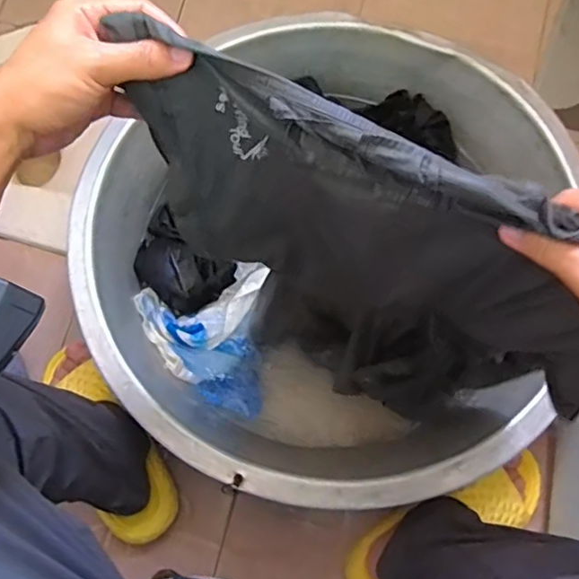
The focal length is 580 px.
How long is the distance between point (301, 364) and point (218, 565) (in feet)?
0.914

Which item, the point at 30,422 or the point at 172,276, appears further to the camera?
the point at 172,276

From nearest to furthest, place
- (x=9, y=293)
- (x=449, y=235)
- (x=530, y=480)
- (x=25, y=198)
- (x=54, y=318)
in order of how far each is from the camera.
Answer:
(x=9, y=293) < (x=449, y=235) < (x=530, y=480) < (x=54, y=318) < (x=25, y=198)

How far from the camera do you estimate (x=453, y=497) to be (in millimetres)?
690

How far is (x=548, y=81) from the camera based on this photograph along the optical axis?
0.987 m

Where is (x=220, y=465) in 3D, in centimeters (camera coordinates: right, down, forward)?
(-7.6, 19.3, 62.5)

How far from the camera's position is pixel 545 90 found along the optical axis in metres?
0.987

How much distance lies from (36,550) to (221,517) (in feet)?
1.406

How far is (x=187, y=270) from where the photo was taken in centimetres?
77.2

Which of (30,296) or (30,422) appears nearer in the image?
(30,296)

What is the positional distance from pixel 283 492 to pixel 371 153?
40.7cm

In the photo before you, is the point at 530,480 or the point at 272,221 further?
the point at 530,480

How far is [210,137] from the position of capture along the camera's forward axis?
1.375 ft

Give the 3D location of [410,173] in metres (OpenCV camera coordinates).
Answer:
(0.072, -0.068, 0.347)

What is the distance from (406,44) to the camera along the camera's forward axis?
2.645 ft

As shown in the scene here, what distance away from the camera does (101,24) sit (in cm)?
36.7

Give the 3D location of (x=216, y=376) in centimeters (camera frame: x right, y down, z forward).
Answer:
(-9.7, 11.6, 76.4)

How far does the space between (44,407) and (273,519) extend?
1.312ft

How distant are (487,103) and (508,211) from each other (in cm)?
53.9

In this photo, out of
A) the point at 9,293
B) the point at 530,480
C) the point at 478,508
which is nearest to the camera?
the point at 9,293

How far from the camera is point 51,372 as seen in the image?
2.588 ft

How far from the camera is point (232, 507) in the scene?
76.4 centimetres

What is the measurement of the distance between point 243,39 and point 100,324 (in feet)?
1.406
